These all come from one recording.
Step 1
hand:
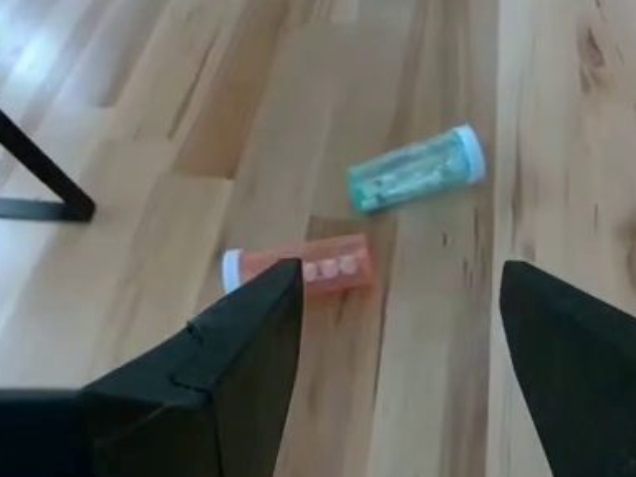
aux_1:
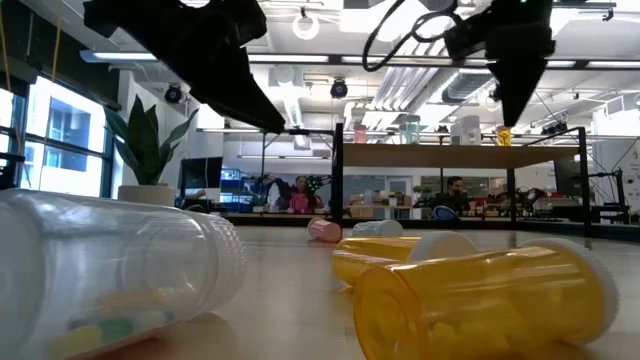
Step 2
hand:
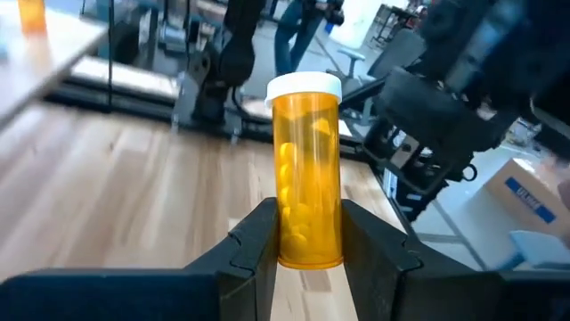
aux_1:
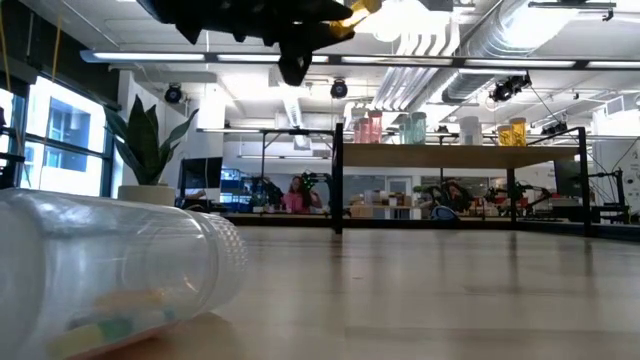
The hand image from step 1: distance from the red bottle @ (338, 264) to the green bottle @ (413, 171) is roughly 2in
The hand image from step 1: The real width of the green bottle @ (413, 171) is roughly 1in.
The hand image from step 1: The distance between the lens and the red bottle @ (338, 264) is 9in.
